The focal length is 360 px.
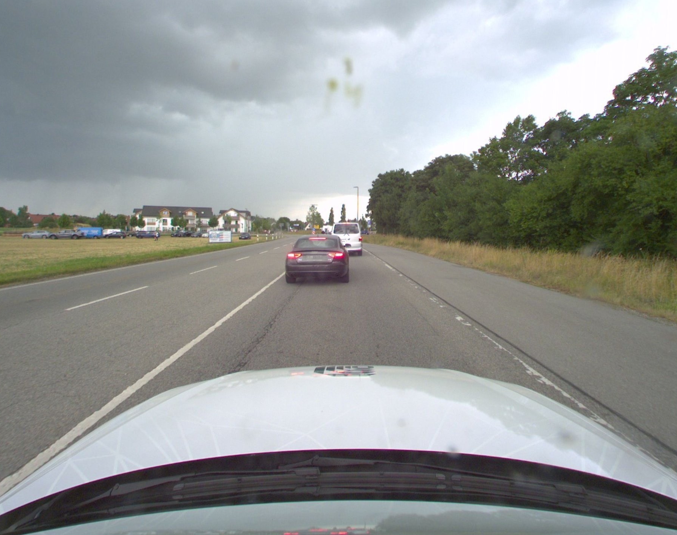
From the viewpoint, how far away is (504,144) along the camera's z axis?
3526cm

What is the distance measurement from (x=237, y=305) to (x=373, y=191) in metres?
69.5

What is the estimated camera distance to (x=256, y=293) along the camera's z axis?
8993 mm

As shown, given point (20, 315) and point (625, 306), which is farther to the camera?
point (625, 306)

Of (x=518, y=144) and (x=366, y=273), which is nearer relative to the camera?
(x=366, y=273)

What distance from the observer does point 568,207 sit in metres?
20.4

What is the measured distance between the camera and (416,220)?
44211mm

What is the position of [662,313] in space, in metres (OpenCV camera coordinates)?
(6.35, 0.88, 7.28)

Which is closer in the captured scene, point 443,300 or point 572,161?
point 443,300

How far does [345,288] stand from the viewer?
372 inches

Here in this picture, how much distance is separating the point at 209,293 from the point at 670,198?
1647cm

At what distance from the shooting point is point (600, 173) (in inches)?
578

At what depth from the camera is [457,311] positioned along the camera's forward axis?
6.84 meters

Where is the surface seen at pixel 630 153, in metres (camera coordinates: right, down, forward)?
(12.30, -4.74, 14.88)

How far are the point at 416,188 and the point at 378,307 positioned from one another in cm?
4934

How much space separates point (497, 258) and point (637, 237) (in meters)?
5.36

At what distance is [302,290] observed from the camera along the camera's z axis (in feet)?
30.8

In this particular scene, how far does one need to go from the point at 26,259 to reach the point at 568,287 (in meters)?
35.2

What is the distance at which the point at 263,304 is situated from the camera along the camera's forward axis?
771 centimetres

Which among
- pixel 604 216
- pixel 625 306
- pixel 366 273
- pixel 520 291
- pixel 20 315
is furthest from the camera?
pixel 604 216

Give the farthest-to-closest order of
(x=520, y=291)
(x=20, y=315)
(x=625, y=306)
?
(x=520, y=291) > (x=625, y=306) > (x=20, y=315)

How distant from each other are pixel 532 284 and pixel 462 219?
20310 mm

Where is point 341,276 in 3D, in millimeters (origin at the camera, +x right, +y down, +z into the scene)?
(86, 231, 10283)
